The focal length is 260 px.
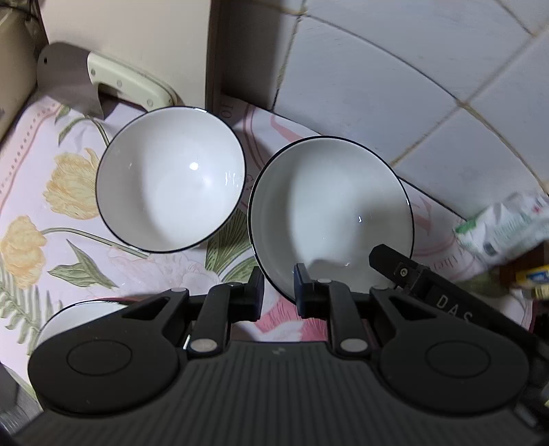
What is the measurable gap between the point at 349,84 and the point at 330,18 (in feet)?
0.217

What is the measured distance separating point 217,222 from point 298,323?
0.382 ft

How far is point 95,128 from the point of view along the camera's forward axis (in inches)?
8.71

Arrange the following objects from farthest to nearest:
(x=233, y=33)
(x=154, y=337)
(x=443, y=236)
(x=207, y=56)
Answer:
(x=443, y=236) → (x=233, y=33) → (x=207, y=56) → (x=154, y=337)

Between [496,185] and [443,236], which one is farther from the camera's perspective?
[443,236]

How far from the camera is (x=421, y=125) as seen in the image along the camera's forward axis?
0.202 meters

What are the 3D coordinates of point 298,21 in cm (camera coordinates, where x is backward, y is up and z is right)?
(-15.7, 14.9, 1.7)

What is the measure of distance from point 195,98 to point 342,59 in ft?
0.427

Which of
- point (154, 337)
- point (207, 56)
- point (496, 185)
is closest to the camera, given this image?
point (154, 337)

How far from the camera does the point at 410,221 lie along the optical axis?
16.6 centimetres

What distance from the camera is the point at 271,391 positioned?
0.045m

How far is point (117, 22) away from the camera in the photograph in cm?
13.9

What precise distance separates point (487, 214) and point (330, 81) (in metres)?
0.235

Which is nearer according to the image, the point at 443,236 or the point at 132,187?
the point at 132,187

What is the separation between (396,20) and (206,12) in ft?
0.425

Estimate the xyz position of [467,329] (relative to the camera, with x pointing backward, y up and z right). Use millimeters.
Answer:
(-56, -35, 58)

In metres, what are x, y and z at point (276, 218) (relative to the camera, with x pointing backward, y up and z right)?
(-0.168, -0.003, -0.001)

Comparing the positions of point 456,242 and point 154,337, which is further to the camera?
point 456,242

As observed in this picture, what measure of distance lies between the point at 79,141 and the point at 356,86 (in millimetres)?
292

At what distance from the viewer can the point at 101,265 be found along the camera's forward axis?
7.64 inches

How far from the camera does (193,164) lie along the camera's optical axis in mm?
212

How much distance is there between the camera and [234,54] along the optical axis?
0.688 ft

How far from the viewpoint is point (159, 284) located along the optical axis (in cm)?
20.0
